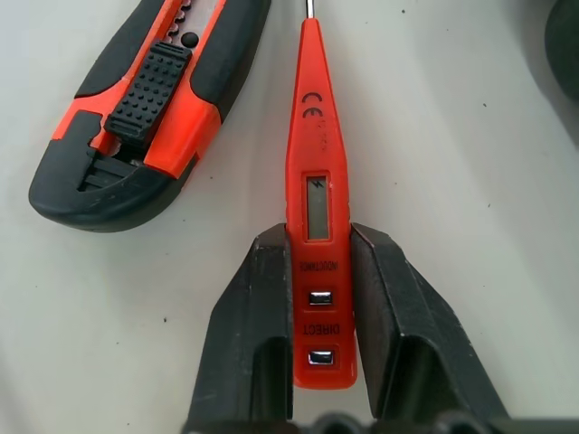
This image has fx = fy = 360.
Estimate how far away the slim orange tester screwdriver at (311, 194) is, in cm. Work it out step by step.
Physical span ≈ 1.6 cm
Edge pixels: (286, 196), (348, 193)
Apparent span = √((348 − 286)² + (196 − 193)²) = 62 px
Depth = focal length × physical span / apparent span = 360 × 1.6 / 62 = 9.3 cm
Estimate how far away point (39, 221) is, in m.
0.102
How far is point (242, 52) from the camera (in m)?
0.103
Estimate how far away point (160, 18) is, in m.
0.100
